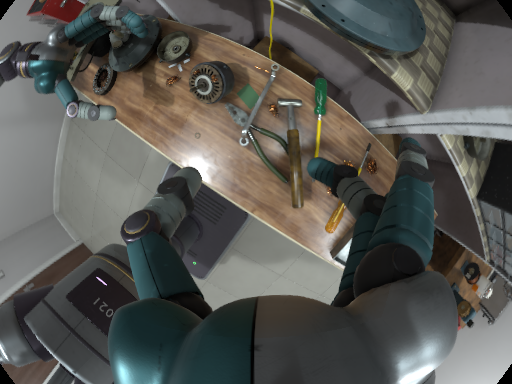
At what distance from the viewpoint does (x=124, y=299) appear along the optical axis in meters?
0.322

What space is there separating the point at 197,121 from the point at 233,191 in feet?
0.625

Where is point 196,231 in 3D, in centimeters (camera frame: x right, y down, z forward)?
(-32.1, 21.3, 95.1)

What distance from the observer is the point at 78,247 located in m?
1.447

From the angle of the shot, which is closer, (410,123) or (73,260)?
(410,123)

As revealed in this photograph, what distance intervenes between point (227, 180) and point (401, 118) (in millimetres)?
395

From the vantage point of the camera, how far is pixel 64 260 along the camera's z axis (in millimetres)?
1175

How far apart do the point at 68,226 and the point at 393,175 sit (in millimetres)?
3043

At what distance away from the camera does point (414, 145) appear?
123 mm

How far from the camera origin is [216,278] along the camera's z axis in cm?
142.9

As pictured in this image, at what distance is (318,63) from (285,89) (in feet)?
2.241

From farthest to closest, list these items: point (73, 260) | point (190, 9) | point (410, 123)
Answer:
point (73, 260) → point (190, 9) → point (410, 123)

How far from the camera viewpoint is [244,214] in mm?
953

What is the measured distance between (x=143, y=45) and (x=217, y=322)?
0.571 meters

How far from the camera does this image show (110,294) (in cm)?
30.1

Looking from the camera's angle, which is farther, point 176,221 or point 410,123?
point 410,123

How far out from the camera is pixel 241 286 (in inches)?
56.30

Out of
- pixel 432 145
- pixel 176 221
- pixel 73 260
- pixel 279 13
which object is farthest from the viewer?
pixel 73 260

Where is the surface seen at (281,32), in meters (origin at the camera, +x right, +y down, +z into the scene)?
(0.128, -0.802, 0.685)

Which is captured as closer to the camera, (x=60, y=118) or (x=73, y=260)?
(x=60, y=118)

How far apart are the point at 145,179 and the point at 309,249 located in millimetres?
1289

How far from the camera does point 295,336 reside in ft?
0.093

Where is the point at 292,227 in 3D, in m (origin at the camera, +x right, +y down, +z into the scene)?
(0.092, 0.089, 0.454)
